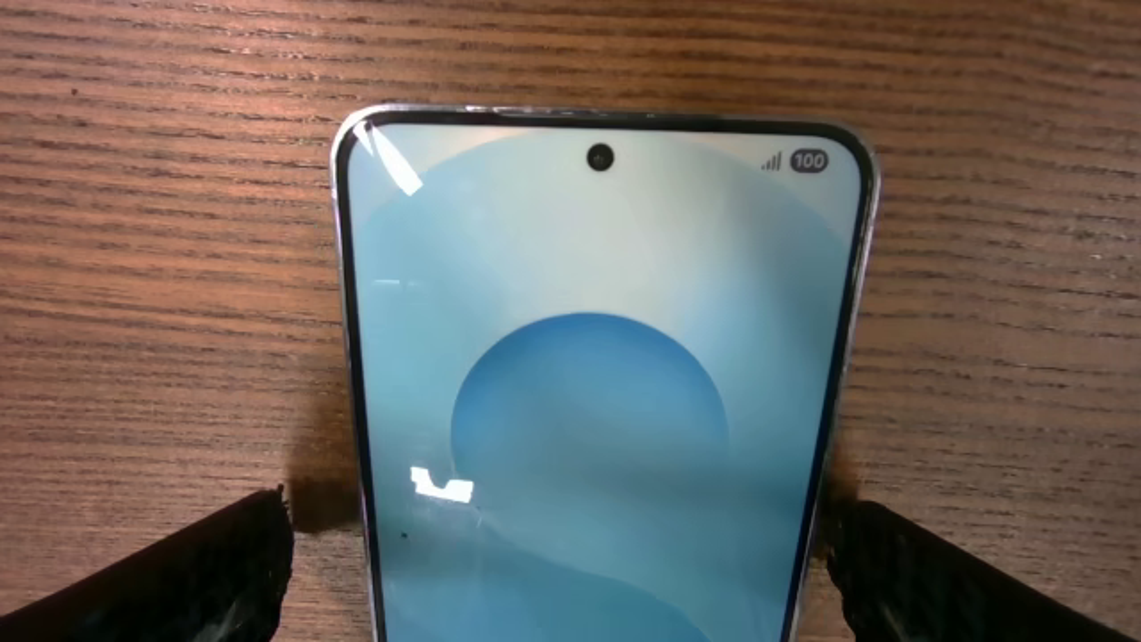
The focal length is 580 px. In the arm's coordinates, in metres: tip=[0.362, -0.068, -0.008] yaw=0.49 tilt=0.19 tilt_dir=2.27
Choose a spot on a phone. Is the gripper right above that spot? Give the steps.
Phone: at (598, 393)
Going straight down, the gripper lands at: (565, 527)
Gap right in the image: about 0.005 m
Gap up in the image: about 0.026 m
Image right, in the arm's axes = (cos(yaw), sin(yaw)) = (cos(0.49), sin(0.49)) = (0.882, 0.471)
Image up, in the arm's axes = (-sin(yaw), cos(yaw)) = (-0.471, 0.882)
Move = gap right * image right + gap up * image up = 0.005 * (0.882, 0.471) + 0.026 * (-0.471, 0.882) = (-0.008, 0.025) m
New position = tip + move = (0.362, -0.068) + (-0.008, 0.025) = (0.354, -0.043) m
Length of the move = sqrt((-0.008)^2 + 0.025^2) = 0.026 m
Lined up (within 0.02 m)? 0.026 >= 0.02, so no
